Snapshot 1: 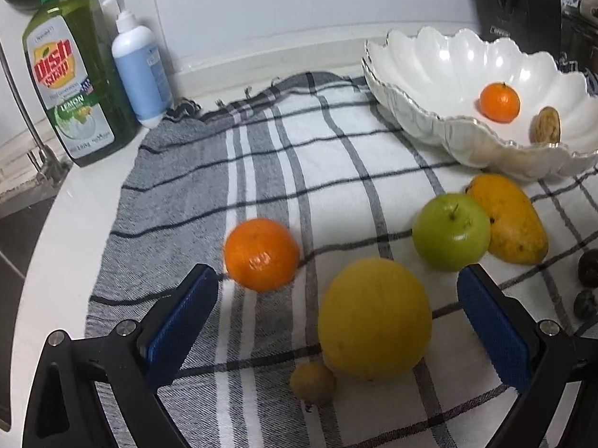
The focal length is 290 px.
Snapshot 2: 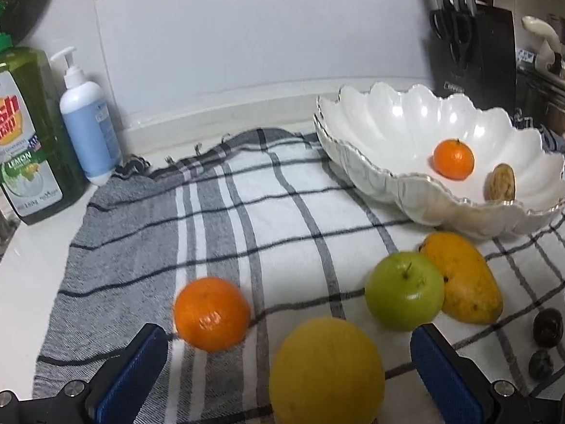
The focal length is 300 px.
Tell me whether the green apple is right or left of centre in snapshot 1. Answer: Right
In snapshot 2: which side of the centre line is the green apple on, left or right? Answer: Right
